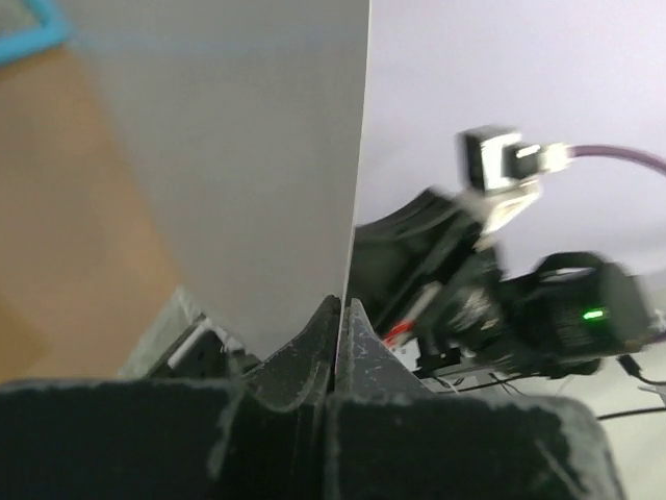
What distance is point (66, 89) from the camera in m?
0.546

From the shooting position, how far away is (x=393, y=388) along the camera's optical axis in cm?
7.7

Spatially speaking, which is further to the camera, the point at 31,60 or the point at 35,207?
the point at 31,60

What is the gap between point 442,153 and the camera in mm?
599

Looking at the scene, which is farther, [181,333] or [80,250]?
[181,333]

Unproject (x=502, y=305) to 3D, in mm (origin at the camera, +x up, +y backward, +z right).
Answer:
(-37, -290, 112)

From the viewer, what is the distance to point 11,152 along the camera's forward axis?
1.558 feet

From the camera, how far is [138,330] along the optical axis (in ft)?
1.751

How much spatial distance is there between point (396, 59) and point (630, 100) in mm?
287

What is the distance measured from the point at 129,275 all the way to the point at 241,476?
1.823 ft

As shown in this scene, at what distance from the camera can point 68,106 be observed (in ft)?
1.782

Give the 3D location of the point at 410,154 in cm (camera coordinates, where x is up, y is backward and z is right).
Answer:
(13.1, -61.3, 10.7)

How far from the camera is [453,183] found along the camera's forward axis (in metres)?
0.616

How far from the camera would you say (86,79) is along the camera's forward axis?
22.67 inches

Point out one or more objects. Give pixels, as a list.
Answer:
- thin sheet (236, 146)

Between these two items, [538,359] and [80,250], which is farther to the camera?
[80,250]

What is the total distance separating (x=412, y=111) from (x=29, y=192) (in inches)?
17.50

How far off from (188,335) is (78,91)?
32.7 cm
